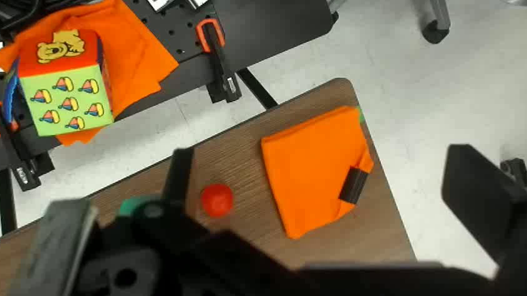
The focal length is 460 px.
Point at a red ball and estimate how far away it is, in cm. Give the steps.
Location: (216, 194)
Edge pixels: (217, 184), (217, 217)
Apparent size = 217 − 184 = 33 px
Actual size ≈ 4.4 cm
Distance = focal length × actual size / apparent size = 460 × 4.4 / 33 = 61.3 cm
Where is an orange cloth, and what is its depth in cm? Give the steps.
Location: (313, 152)
Edge pixels: (271, 188), (370, 155)
Apparent size = √((370 − 271)² + (188 − 155)²) = 104 px
Actual size ≈ 15.3 cm
Distance = focal length × actual size / apparent size = 460 × 15.3 / 104 = 67.7 cm
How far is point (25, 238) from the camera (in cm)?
56.9
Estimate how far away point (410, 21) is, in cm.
149.1
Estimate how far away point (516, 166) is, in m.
1.625
